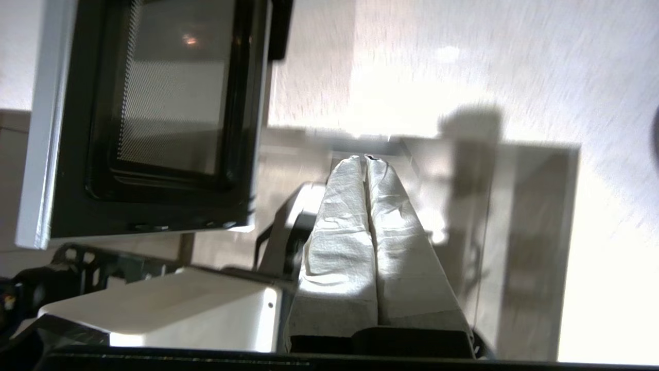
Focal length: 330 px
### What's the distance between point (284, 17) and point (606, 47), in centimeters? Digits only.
40.9

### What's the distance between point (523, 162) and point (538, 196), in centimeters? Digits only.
4.4

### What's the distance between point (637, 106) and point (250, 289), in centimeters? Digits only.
53.0

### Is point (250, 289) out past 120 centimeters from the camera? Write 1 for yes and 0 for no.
0

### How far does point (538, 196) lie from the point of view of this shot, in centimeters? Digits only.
39.2

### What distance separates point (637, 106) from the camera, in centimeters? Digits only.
35.5

